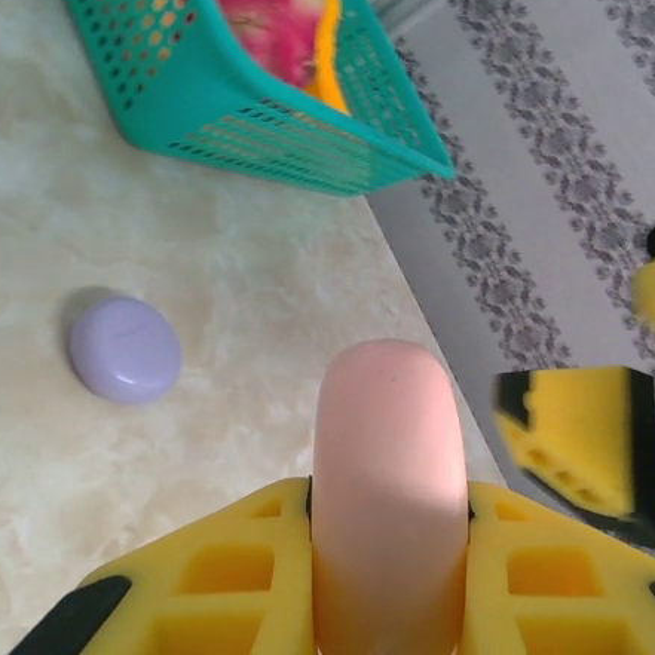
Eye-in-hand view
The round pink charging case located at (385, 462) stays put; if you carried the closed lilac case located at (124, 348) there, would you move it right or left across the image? Right
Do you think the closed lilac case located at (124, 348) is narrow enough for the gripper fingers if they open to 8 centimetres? Yes
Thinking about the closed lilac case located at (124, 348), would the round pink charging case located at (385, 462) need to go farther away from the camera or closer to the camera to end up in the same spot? Farther
